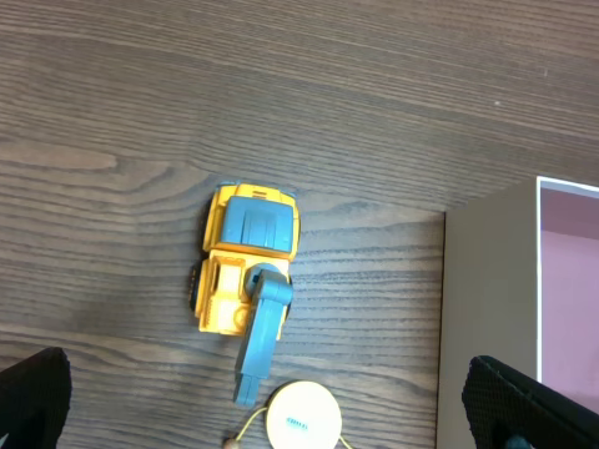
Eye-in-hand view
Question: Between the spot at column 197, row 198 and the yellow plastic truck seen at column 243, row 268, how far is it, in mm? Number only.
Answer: 89

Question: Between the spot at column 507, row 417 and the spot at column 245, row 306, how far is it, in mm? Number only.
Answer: 157

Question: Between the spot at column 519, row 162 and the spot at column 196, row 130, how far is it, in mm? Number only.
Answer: 270

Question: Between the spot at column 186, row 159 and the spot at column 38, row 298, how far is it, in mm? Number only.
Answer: 135

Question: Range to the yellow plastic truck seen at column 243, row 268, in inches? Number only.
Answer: 8.7

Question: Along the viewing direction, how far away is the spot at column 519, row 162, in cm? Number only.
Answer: 35.7

